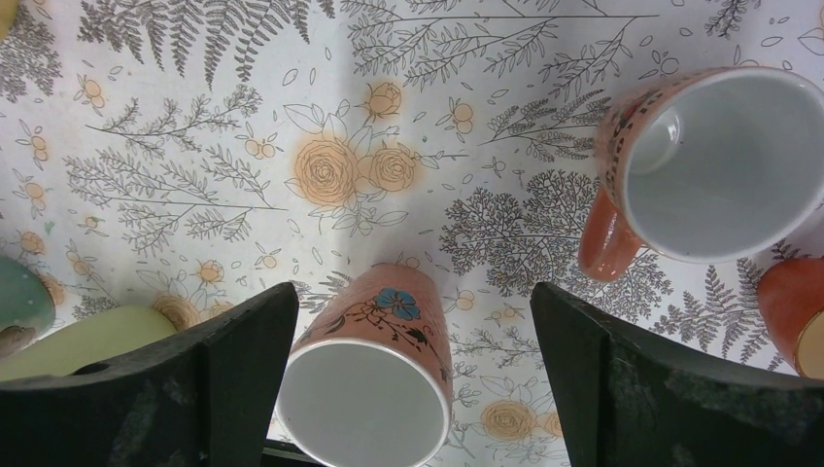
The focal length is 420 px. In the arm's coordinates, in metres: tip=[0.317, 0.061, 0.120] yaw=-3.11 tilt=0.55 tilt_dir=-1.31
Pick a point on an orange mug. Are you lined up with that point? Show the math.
Orange mug: at (715, 161)
Spot straight below the gripper: (441, 206)
Offset right in the image: about 0.129 m
Offset up in the image: about 0.036 m
Image right, in the arm's axes = (cos(yaw), sin(yaw)) = (cos(-3.11), sin(-3.11)) = (-1.000, -0.032)
Image up, in the arm's axes = (-sin(yaw), cos(yaw)) = (0.032, -1.000)
Move = offset right * image right + offset up * image up = 0.129 * (-1.000, -0.032) + 0.036 * (0.032, -1.000) = (-0.128, -0.040) m
Target = tip + move = (0.317, 0.061) + (-0.128, -0.040) = (0.189, 0.021) m
Distance to move = sqrt((-0.128)^2 + (-0.040)^2) = 0.134 m
Lined up (within 0.02 m)? 0.134 >= 0.02, so no
